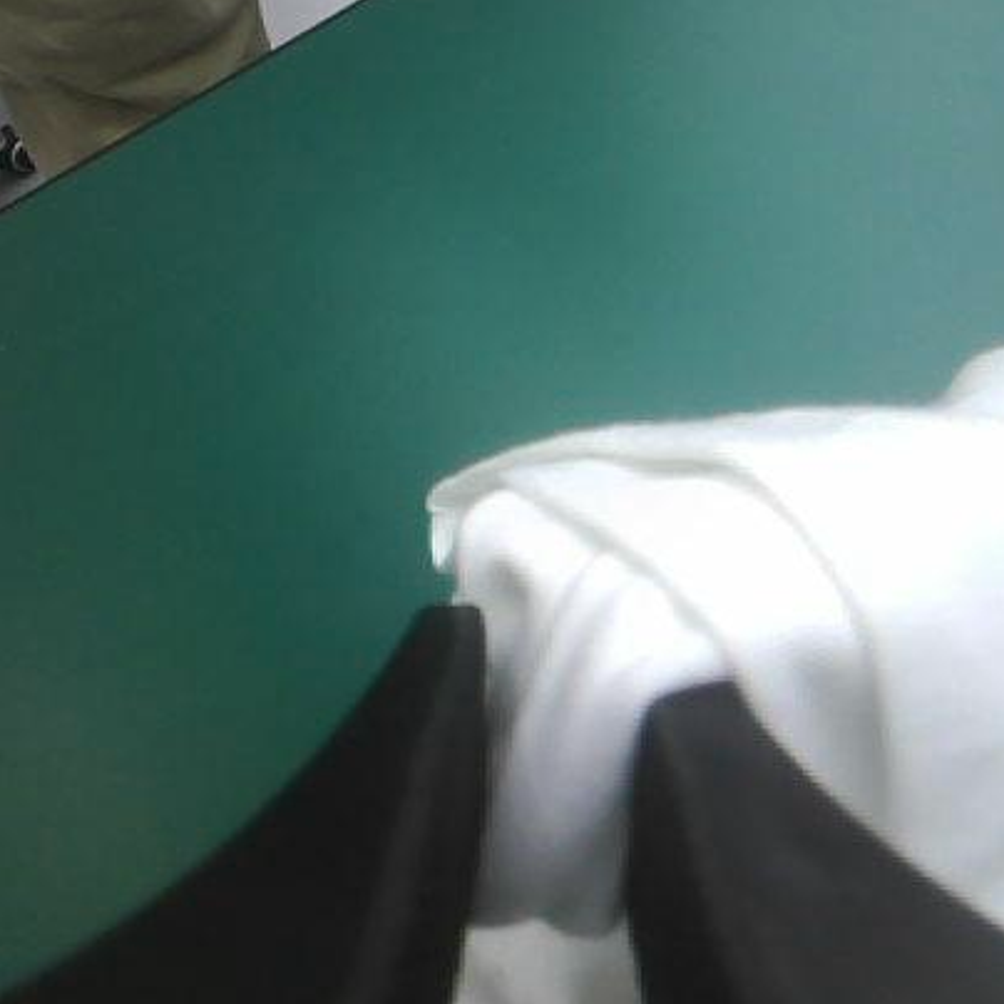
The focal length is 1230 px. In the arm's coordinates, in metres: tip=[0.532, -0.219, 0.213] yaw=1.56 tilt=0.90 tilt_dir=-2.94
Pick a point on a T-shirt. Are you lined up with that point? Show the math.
T-shirt: at (803, 577)
Spot straight below the gripper: (560, 691)
Offset right in the picture ≈ 0.025 m
Offset up in the picture ≈ 0.004 m
Picture right, in the arm's axes = (cos(yaw), sin(yaw)) = (cos(1.56), sin(1.56)) = (0.011, 1.000)
Picture up, in the arm's axes = (-sin(yaw), cos(yaw)) = (-1.000, 0.011)
Move = offset right × picture right + offset up × picture up = 0.025 × (0.011, 1.000) + 0.004 × (-1.000, 0.011) = (-0.004, 0.025) m
Target = tip + move = (0.532, -0.219) + (-0.004, 0.025) = (0.528, -0.194) m
Length of the move = √((-0.004)² + 0.025²) = 0.025 m
Lined up (within 0.02 m)? 0.025 ≥ 0.02, so no
